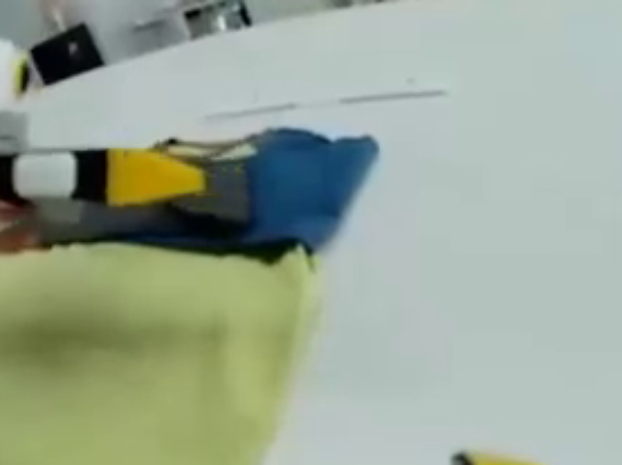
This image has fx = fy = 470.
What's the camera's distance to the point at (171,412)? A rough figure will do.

8 inches

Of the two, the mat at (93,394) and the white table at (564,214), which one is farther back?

The white table

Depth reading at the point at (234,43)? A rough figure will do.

37 inches

